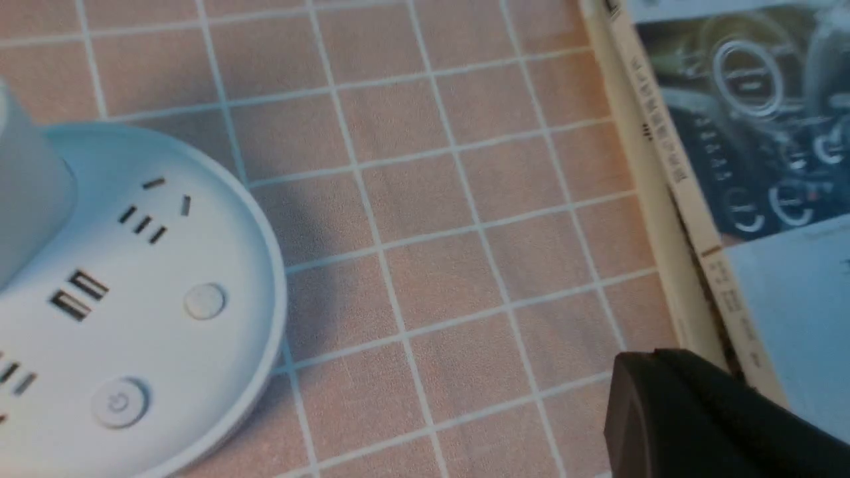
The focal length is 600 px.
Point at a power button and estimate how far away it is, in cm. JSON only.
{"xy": [119, 401], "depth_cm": 17.7}
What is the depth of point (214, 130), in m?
0.24
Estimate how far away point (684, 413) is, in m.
0.10
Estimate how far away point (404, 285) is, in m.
0.24
